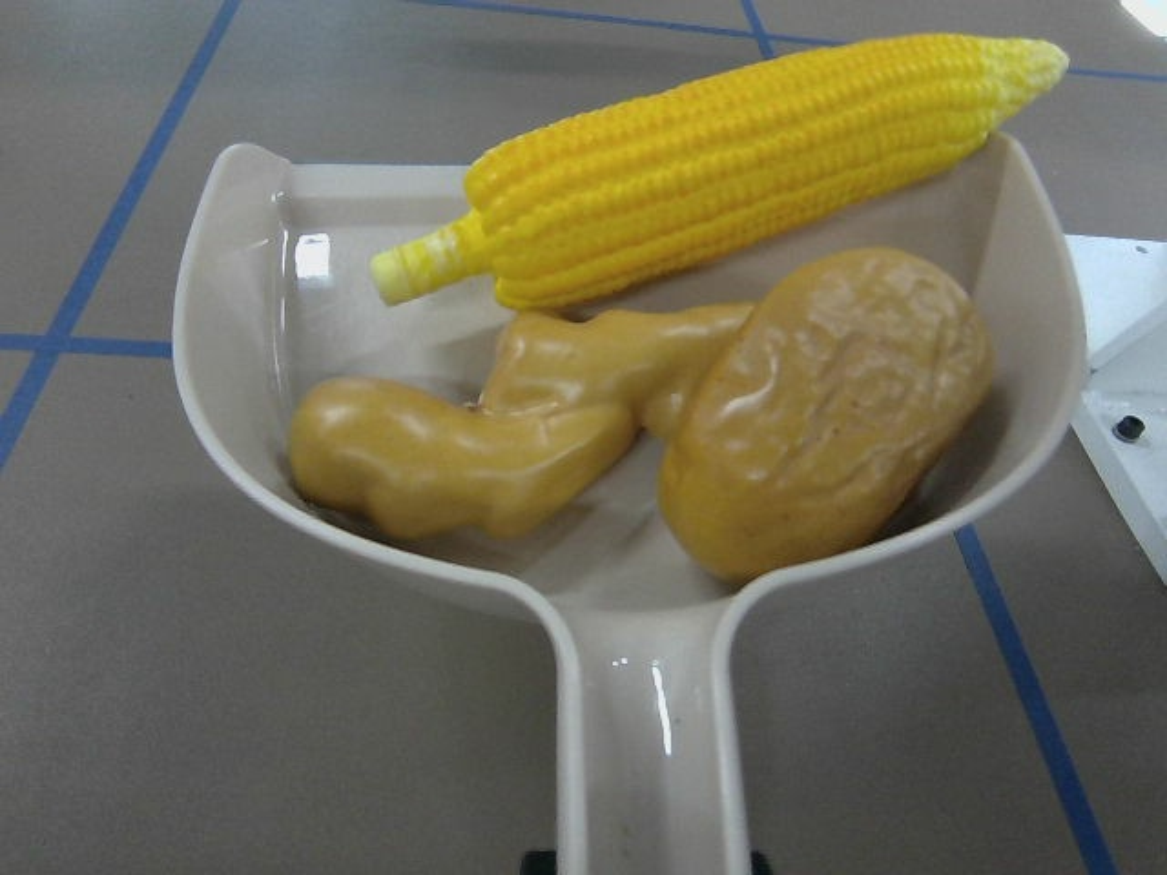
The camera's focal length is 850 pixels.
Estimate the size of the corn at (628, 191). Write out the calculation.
True span ≈ 20.0 cm
Opposite edges: (374, 278), (1056, 47)
Span in the image = √((1056 - 374)² + (278 - 47)²) = 720 px
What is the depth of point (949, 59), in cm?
22.0
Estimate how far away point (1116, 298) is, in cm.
48.2
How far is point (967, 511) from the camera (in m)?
0.160
